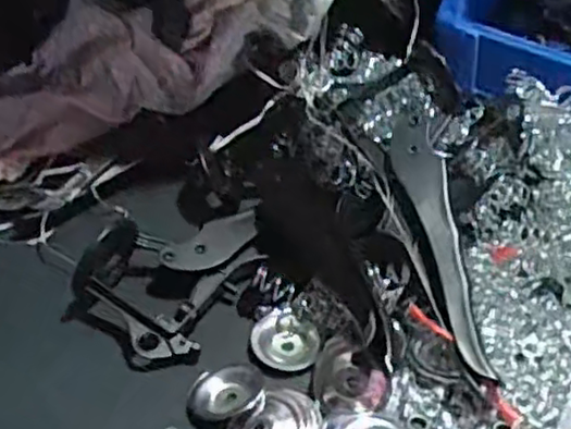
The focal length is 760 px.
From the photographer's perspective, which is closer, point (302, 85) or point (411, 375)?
point (411, 375)

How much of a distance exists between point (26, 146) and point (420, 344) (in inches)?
9.85

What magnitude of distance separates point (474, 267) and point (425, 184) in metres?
0.051

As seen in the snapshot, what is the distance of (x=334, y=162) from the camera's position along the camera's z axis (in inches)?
16.24

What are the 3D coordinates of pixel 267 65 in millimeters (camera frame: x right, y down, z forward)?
(-10, -84, 433)

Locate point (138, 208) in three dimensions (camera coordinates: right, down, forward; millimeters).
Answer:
(-85, -3, 444)

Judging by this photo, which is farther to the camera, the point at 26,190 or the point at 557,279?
the point at 26,190

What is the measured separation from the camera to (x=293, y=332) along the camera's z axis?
0.367 m

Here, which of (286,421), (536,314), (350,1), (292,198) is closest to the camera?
(286,421)

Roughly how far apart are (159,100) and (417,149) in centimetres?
16.2

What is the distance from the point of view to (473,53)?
1.429ft

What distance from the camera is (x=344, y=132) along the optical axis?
380 mm

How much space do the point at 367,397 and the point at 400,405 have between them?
16 mm

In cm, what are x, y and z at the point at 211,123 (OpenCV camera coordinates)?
(-4.3, -5.3, 44.7)

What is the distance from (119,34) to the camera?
439 mm

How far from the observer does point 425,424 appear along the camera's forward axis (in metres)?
0.325

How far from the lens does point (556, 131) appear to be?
38.7cm

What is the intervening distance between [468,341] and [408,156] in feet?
0.308

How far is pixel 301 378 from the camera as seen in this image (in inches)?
13.53

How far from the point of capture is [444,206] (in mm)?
351

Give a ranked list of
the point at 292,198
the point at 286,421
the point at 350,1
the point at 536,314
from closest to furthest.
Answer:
the point at 286,421 < the point at 536,314 < the point at 292,198 < the point at 350,1

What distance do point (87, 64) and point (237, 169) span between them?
0.110 m

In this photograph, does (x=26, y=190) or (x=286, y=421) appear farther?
(x=26, y=190)
